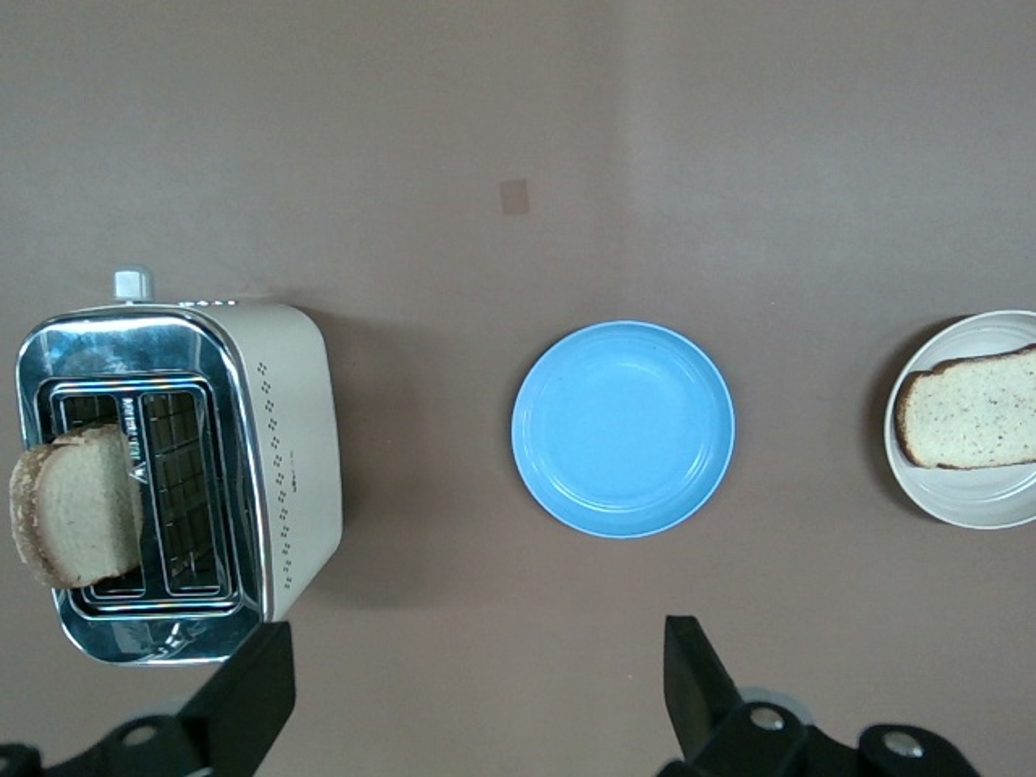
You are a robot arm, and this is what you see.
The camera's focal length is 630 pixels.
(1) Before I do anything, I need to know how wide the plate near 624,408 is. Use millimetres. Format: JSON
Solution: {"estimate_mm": 198}
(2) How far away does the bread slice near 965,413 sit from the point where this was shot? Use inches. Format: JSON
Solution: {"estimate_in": 21.8}
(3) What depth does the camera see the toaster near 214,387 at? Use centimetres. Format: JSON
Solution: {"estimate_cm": 40.0}
